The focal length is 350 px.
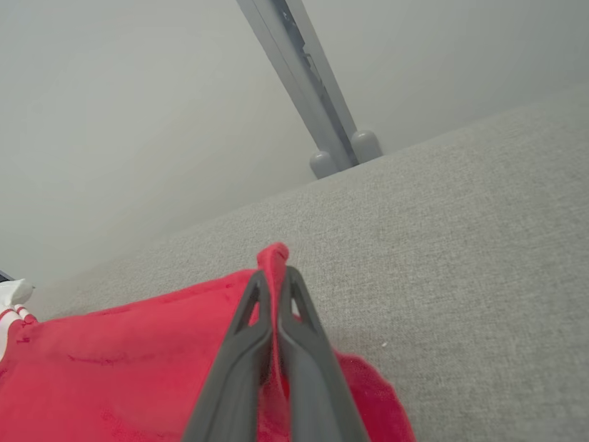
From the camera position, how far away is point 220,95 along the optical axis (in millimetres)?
538

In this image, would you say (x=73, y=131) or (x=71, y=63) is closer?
(x=71, y=63)

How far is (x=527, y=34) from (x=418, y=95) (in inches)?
5.38

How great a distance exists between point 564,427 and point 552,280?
6.0cm

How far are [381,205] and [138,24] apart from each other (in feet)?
1.471

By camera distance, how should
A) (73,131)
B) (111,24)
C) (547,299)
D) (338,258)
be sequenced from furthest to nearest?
(73,131) > (111,24) > (338,258) > (547,299)

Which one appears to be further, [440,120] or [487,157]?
[440,120]

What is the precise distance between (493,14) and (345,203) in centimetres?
35.0

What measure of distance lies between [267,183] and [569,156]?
0.482m

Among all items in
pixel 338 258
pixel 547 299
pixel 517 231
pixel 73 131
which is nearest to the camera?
pixel 547 299

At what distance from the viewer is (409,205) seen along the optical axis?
0.229m

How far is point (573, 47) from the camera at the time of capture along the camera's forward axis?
451mm

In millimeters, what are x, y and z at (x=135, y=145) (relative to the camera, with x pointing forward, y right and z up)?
(612, -282, 134)

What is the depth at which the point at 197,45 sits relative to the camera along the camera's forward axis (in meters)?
0.496

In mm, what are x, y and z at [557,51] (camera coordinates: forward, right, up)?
(457, 323, 208)

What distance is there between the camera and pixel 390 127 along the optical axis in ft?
1.818

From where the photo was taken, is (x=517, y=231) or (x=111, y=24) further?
(x=111, y=24)

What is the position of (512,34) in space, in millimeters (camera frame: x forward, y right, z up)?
(451, 263, 225)

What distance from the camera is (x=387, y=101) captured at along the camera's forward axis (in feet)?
1.731

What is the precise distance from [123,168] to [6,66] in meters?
0.231

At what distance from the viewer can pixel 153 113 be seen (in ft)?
1.869

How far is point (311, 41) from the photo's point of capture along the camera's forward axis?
48.6cm

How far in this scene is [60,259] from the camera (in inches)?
33.54
